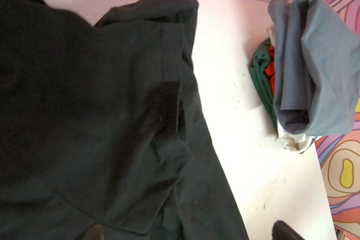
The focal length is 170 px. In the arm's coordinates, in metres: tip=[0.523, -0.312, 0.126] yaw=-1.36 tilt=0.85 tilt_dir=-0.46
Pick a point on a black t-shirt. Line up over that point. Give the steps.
Black t-shirt: at (73, 120)
Spot straight below the gripper: (133, 208)
Error right in the picture ≈ -0.053 m
Error up in the picture ≈ 0.073 m
Picture right, in the arm's axes = (cos(yaw), sin(yaw)) = (cos(-1.36), sin(-1.36)) = (0.209, -0.978)
Picture up, in the arm's axes = (-sin(yaw), cos(yaw)) = (0.978, 0.209)
Move = error right × picture right + error up × picture up = -0.053 × (0.209, -0.978) + 0.073 × (0.978, 0.209) = (0.060, 0.067) m
Goal = tip + move = (0.523, -0.312) + (0.060, 0.067) = (0.583, -0.245) m
Distance to move = √(0.060² + 0.067²) = 0.090 m
Lined up already (within 0.02 m)? 0.090 ≥ 0.02, so no
